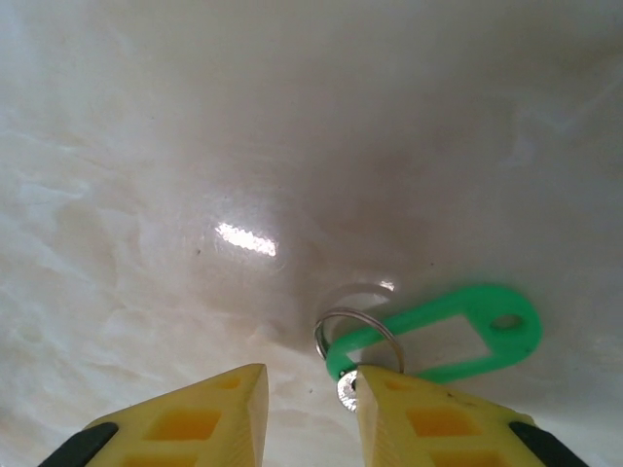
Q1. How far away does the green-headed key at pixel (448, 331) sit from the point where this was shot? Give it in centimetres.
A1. 8.4

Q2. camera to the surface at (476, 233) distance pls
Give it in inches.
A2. 2.9

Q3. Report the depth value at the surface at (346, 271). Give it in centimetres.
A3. 8.5

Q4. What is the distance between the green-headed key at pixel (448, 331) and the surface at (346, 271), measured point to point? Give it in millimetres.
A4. 26

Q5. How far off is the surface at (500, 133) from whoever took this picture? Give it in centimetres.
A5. 6.4

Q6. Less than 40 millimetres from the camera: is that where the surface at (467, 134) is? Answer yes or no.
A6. No

